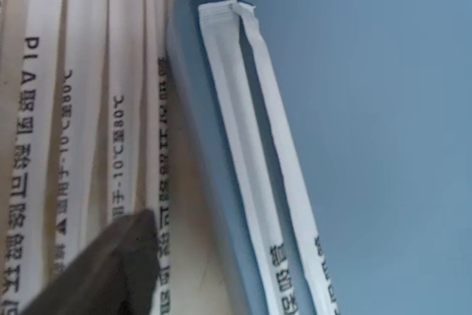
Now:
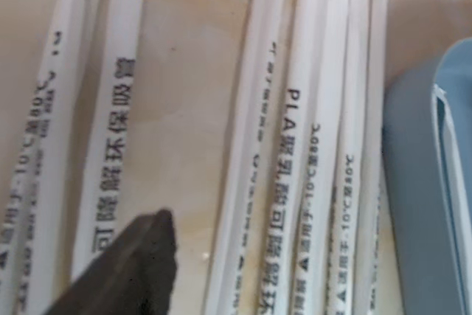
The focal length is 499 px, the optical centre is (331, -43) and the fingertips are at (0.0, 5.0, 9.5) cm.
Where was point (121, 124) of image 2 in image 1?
out of view
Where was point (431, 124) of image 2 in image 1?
[198, 36]
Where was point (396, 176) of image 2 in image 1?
[185, 107]
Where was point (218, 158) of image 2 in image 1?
out of view
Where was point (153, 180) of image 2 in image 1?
out of view
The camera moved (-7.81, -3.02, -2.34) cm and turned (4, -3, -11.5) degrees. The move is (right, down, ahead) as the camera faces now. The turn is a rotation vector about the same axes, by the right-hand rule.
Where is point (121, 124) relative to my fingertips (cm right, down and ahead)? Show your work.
Same point in image 1: out of view, so can't triangulate
Estimated depth: about 15.6 cm
Right of the camera: about -6.6 cm
Down from the camera: about 4.9 cm
From the fingertips = (right, down, depth) - fingertips = (-6.6, 4.9, 15.6) - (0.0, 5.0, 9.5) = (-6.6, -0.1, 6.1) cm
Between the fingers? no
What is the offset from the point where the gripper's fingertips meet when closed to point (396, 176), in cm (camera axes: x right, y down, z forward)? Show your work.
Same point in image 1: (185, 107)
Lens distortion: small
Corrected for the turn = (185, 107) rotated by (-4, 3, 11.5) degrees = (180, 113)
Parallax in x = 180 - 396 = -216 px
Pixels from centre = 180 - 331 = -151 px
Depth = (focal length * move right - pixels from centre * move ahead) / parallax = (499 * (-7.81) - (-151) * (-2.34)) / (-216) = (-3897.19 - 353.34) / (-216) = -4250.53 / (-216) = 19.7 cm
Right of the camera: about 2.5 cm
Down from the camera: about 8.1 cm
From the fingertips = (right, down, depth) - fingertips = (2.5, 8.1, 19.7) - (0.0, 5.0, 9.5) = (2.5, 3.1, 10.2) cm
Between the fingers? no
